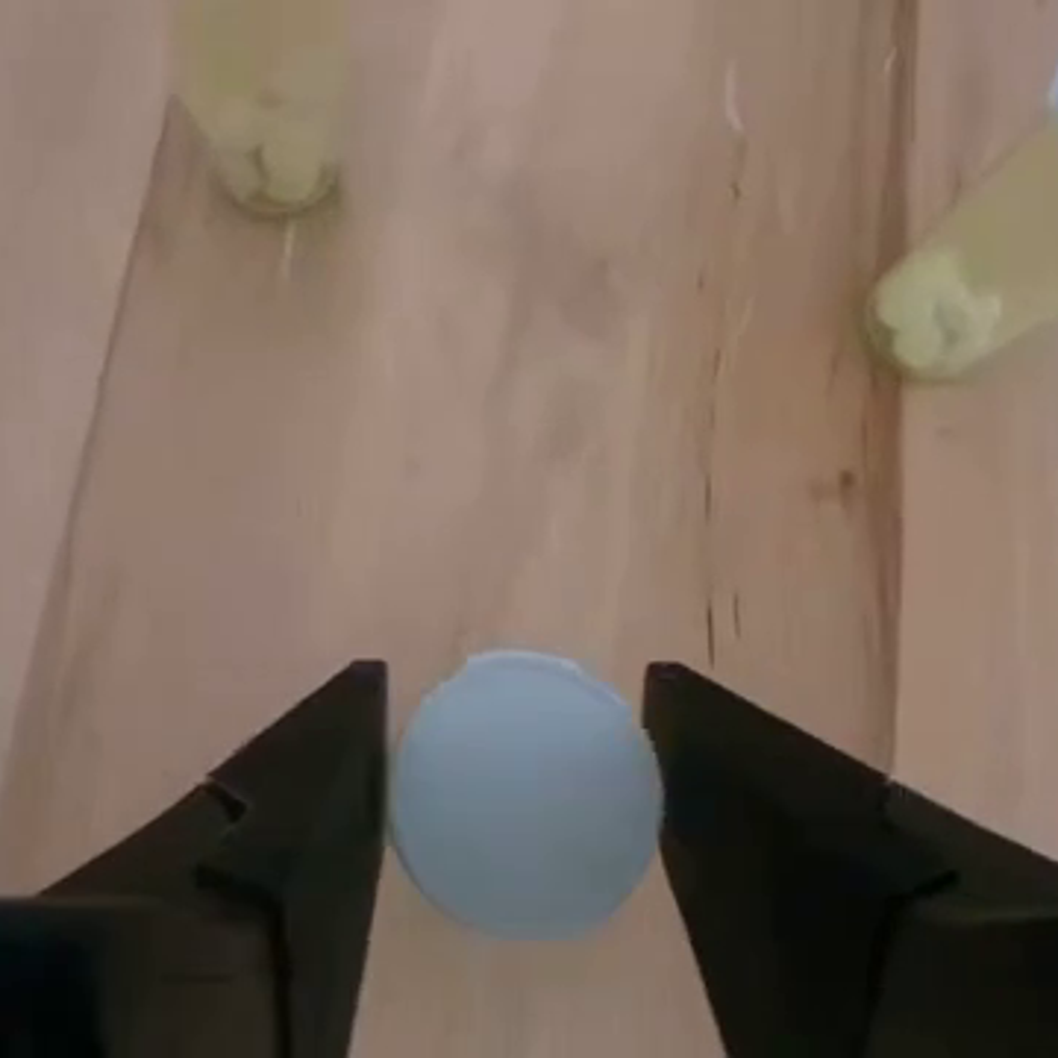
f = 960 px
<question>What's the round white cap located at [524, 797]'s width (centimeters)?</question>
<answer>Roughly 2.5 centimeters.</answer>
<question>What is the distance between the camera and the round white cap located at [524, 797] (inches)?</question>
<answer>Close to 3.4 inches.</answer>
